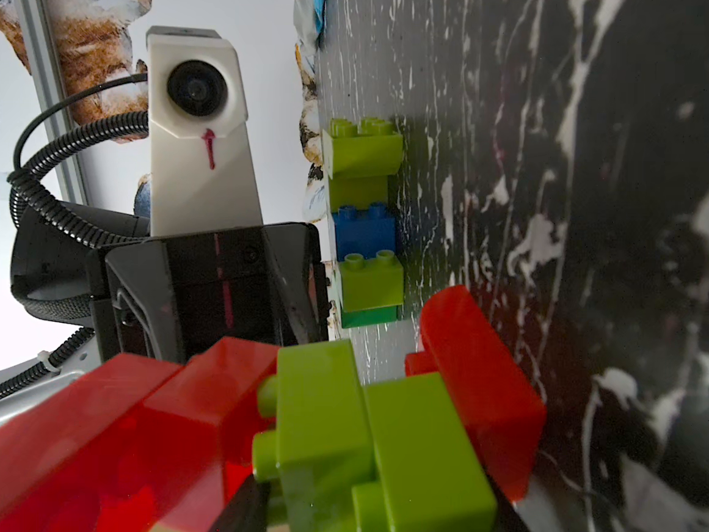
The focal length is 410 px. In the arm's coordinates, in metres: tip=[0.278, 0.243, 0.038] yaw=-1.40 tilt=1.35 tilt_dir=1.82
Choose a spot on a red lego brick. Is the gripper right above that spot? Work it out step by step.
Red lego brick: at (499, 405)
Spot straight below the gripper: (377, 495)
Offset right in the picture ≈ 0.003 m
Offset up in the picture ≈ 0.025 m
Picture right, in the arm's axes = (cos(yaw), sin(yaw)) = (cos(-1.40), sin(-1.40)) = (0.170, -0.985)
Picture up, in the arm's axes = (-sin(yaw), cos(yaw)) = (0.985, 0.170)
Move = offset right × picture right + offset up × picture up = 0.003 × (0.170, -0.985) + 0.025 × (0.985, 0.170) = (0.025, 0.001) m
New position = tip + move = (0.278, 0.243) + (0.025, 0.001) = (0.303, 0.244) m
Length of the move = √(0.025² + 0.001²) = 0.025 m
Lined up (within 0.02 m)? 0.025 ≥ 0.02, so no
